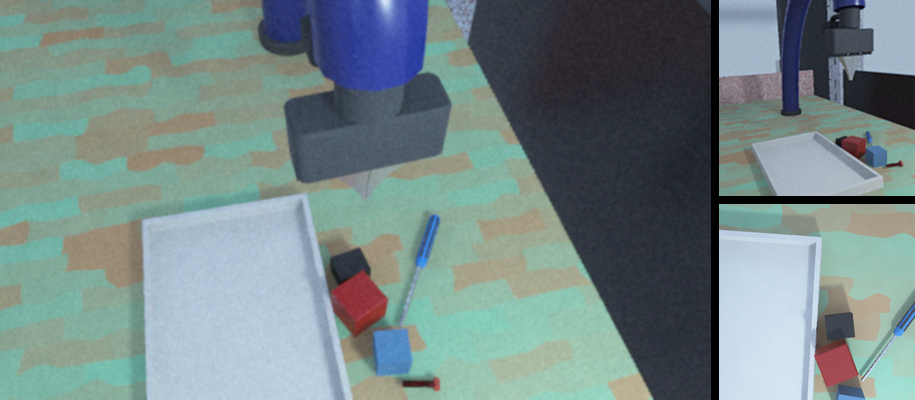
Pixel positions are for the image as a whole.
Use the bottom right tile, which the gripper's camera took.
**Need the closer of point (771, 287) and the cube at (836, 363) to the camera. Reply in plain English.**
Between point (771, 287) and the cube at (836, 363), the one closer to the camera is the cube at (836, 363).

**Give me the depth of the block at (839, 325). Measure in mm. Reply in plain English.**
From the viewpoint of this photo, the block at (839, 325) is 273 millimeters away.

**Could you estimate how far the screwdriver at (904, 324) is from the camera? Measure in mm. Reply in plain English.**
In this image, the depth of the screwdriver at (904, 324) is roughly 281 millimeters.

**What's the camera depth reading for point (834, 229)? Measure in mm. Reply in plain English.**
From where the picture was taken, point (834, 229) is about 303 millimeters away.

